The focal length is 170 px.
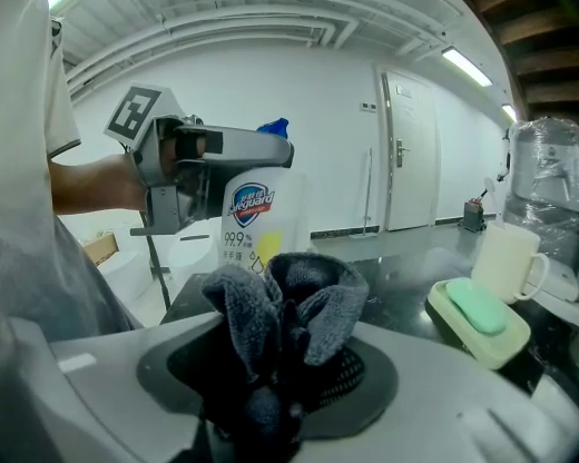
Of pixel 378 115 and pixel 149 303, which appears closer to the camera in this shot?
pixel 149 303

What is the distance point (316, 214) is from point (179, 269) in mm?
1447

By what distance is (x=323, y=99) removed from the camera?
4.990 ft

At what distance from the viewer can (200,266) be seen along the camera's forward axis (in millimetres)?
1223

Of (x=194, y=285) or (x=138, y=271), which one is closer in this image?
(x=194, y=285)

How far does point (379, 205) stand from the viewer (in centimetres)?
196.8

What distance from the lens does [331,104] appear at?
1547mm

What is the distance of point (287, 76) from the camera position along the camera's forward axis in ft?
4.553

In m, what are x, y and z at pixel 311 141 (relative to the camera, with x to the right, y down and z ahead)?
(0.239, -0.928, 1.635)

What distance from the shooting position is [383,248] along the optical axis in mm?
1743

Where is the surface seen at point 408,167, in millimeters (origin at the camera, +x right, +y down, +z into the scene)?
(1522, -800, 1877)

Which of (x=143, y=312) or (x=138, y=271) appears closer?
(x=143, y=312)

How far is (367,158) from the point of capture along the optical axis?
1784 millimetres

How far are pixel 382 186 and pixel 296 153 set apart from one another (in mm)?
1112

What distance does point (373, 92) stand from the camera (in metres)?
1.569

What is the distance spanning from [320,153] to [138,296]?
2483mm

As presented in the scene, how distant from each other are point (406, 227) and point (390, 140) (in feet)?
3.812

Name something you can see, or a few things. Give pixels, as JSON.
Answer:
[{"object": "cloth", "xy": [283, 304]}]
